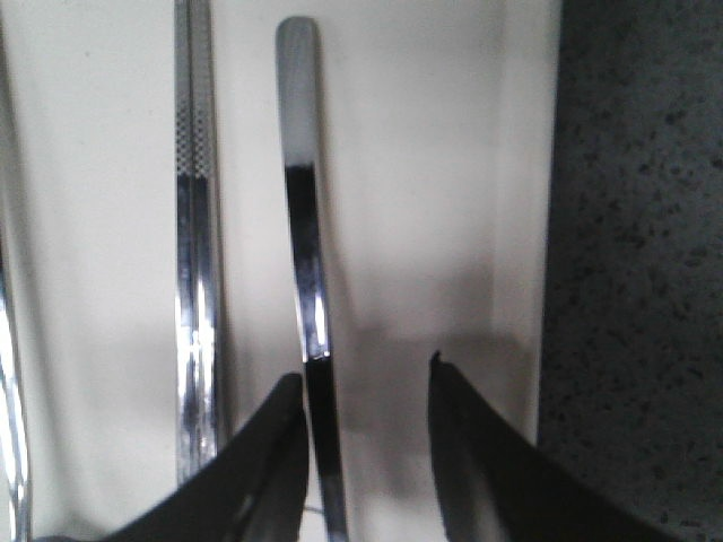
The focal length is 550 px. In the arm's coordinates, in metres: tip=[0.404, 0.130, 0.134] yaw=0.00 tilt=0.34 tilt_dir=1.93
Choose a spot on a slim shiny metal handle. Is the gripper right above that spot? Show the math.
Slim shiny metal handle: pixel (197, 208)
Where the gripper would land: (380, 387)
Gap right in the picture ≈ -0.042 m
Gap up in the picture ≈ 0.044 m
Picture right, in the arm's axes = (cos(yaw), sin(yaw)) = (cos(0.00), sin(0.00)) = (1.000, 0.000)
Picture up, in the arm's axes = (-sin(yaw), cos(yaw)) = (0.000, 1.000)
Move = gap right × picture right + gap up × picture up = -0.042 × (1.000, 0.000) + 0.044 × (0.000, 1.000) = (-0.042, 0.044) m
New position = tip + move = (0.404, 0.130) + (-0.042, 0.044) = (0.362, 0.174) m
Length of the move = √((-0.042)² + 0.044²) = 0.061 m
Lined up (within 0.02 m)? 0.061 ≥ 0.02, so no
